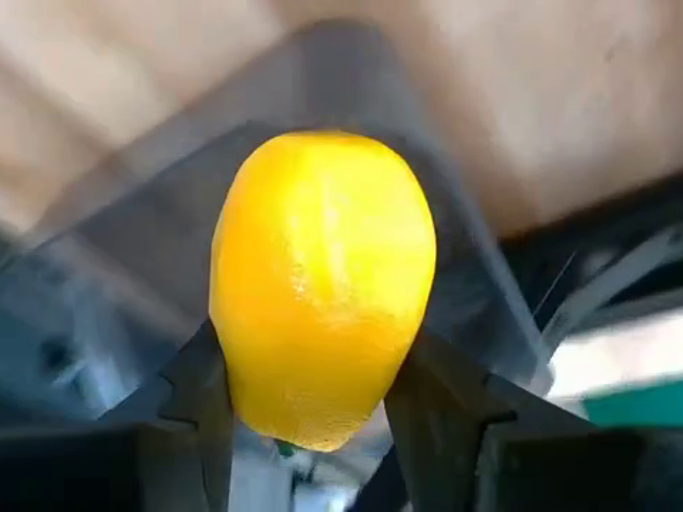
Does the yellow lemon at 322,256 measure wider than 2.1 in across? Return a boolean.
False
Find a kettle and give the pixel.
Kettle not visible
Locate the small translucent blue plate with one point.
Not found
